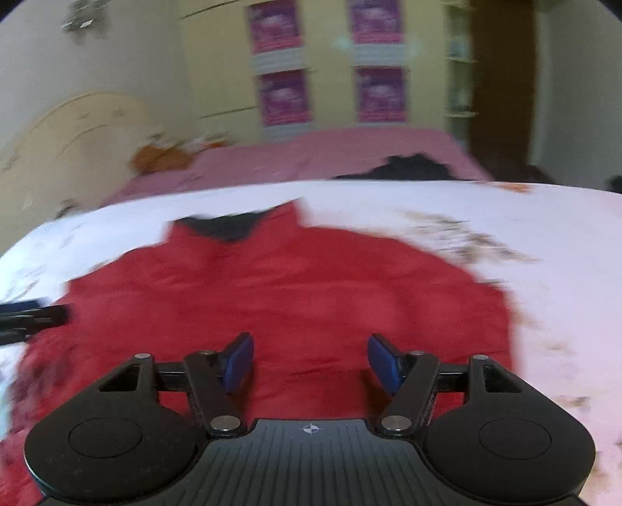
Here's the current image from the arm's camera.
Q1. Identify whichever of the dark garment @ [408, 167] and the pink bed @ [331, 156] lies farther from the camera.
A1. pink bed

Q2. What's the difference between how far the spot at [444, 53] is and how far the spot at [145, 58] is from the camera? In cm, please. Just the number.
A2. 25.3

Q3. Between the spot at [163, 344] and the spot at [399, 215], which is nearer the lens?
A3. spot at [163, 344]

